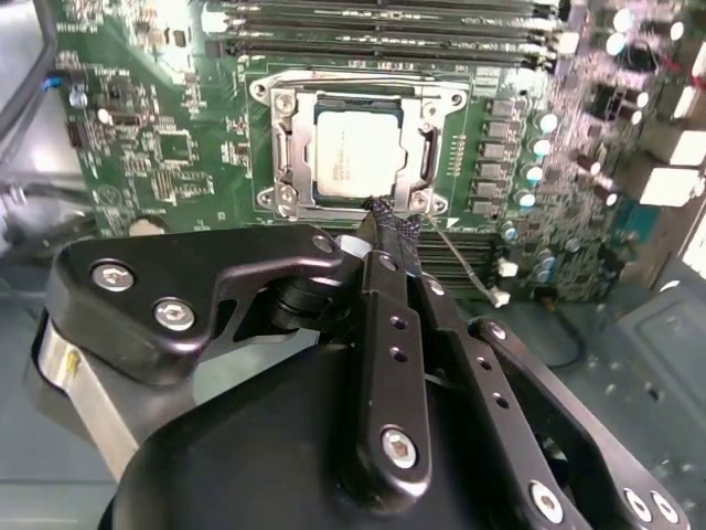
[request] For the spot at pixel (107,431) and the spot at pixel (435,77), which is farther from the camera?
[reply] the spot at pixel (435,77)
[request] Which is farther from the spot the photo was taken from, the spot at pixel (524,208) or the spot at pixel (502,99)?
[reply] the spot at pixel (524,208)
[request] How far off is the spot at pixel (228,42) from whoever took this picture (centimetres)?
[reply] 18.6 centimetres
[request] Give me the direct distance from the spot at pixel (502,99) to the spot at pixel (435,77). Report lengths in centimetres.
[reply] 3.4 centimetres
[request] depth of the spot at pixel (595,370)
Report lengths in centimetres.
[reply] 22.5 centimetres
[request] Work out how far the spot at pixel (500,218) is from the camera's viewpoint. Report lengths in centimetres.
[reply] 24.4 centimetres
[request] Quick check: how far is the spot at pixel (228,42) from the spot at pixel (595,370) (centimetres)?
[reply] 23.7 centimetres
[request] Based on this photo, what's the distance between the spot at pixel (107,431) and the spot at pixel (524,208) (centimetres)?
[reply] 22.5 centimetres
